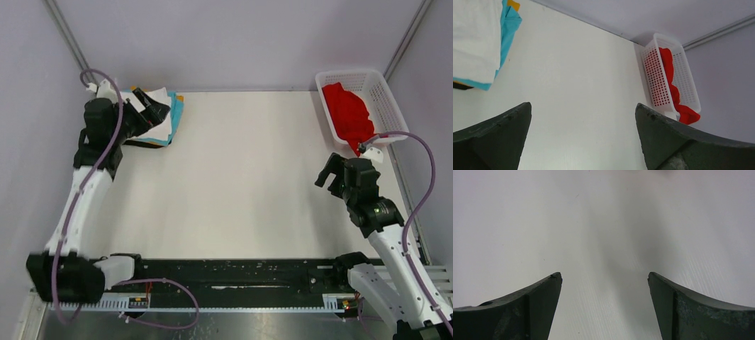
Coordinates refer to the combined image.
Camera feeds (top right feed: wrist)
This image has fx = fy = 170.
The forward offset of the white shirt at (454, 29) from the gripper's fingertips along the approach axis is 175 mm.
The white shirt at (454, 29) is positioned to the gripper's left.
